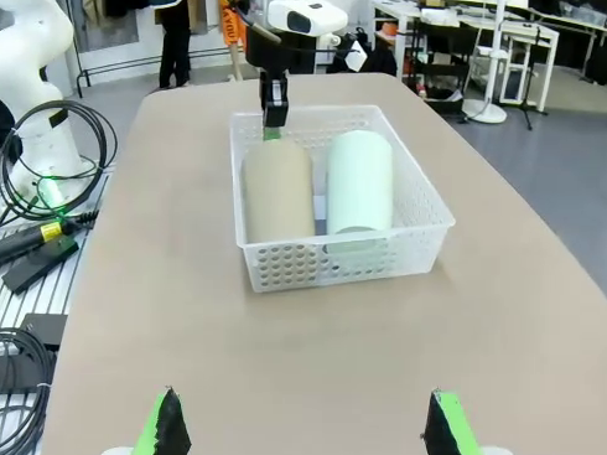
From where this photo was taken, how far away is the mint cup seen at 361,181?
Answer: Somewhere near 18.4 in.
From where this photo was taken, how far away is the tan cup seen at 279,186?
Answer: Somewhere near 18.3 in.
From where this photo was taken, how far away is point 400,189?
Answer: Somewhere near 21.5 in.
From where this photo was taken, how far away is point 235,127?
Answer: Somewhere near 23.6 in.
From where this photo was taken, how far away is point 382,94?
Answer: Somewhere near 36.3 in.
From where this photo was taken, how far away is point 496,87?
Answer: Somewhere near 121.2 in.
